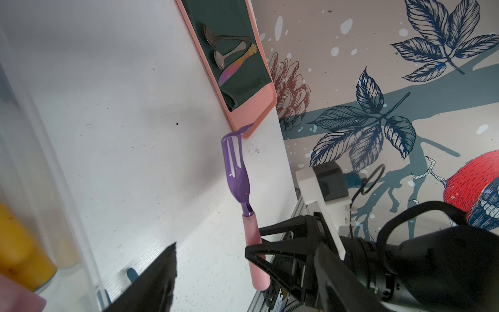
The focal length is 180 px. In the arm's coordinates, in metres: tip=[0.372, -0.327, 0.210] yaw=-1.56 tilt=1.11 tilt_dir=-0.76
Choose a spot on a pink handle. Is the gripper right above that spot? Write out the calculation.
Pink handle: at (260, 278)
Going straight down, the gripper lands at: (111, 222)
Offset right in the image ≈ 0.113 m
Offset up in the image ≈ -0.060 m
Image right, in the arm's axes = (cos(yaw), sin(yaw)) = (cos(-1.56), sin(-1.56)) = (0.011, -1.000)
Image up, in the arm's axes = (-sin(yaw), cos(yaw)) = (1.000, 0.011)
Move = offset right × image right + offset up × image up = 0.113 × (0.011, -1.000) + (-0.060) × (1.000, 0.011) = (-0.059, -0.114) m
Target = tip + move = (0.372, -0.327) + (-0.059, -0.114) = (0.313, -0.441) m
Length of the move = √((-0.059)² + (-0.114)²) = 0.128 m
Lined up (within 0.02 m)? 0.128 ≥ 0.02, so no
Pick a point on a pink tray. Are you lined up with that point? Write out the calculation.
Pink tray: at (252, 112)
Going straight down, the gripper lands at: (111, 222)
Offset right in the image ≈ 0.282 m
Offset up in the image ≈ 0.237 m
Image right, in the arm's axes = (cos(yaw), sin(yaw)) = (cos(-1.56), sin(-1.56)) = (0.011, -1.000)
Image up, in the arm's axes = (-sin(yaw), cos(yaw)) = (1.000, 0.011)
Move = offset right × image right + offset up × image up = 0.282 × (0.011, -1.000) + 0.237 × (1.000, 0.011) = (0.240, -0.279) m
Target = tip + move = (0.372, -0.327) + (0.240, -0.279) = (0.612, -0.606) m
Length of the move = √(0.240² + (-0.279)²) = 0.368 m
Lined up (within 0.02 m)? 0.368 ≥ 0.02, so no
